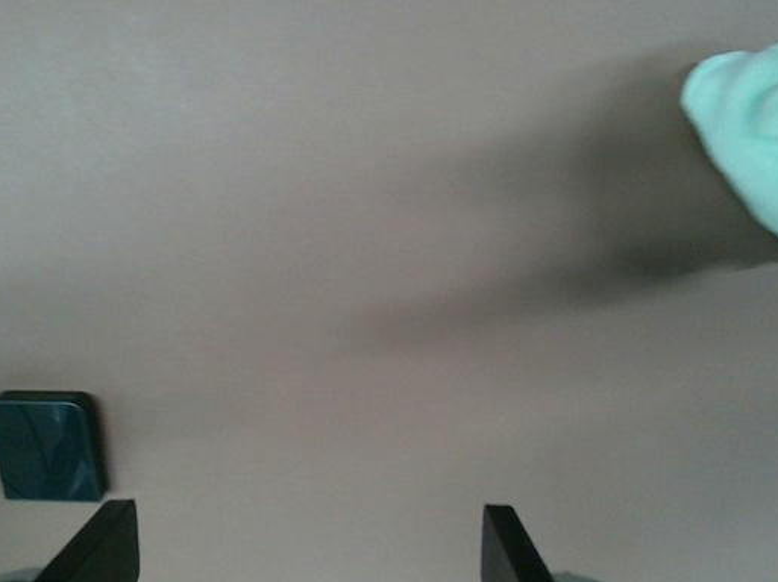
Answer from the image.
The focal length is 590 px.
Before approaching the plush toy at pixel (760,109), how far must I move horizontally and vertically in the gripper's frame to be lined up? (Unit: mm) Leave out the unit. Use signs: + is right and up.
[189, 134]
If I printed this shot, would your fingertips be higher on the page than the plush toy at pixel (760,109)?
no
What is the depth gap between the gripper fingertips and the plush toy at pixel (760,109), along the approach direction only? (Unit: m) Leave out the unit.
0.105
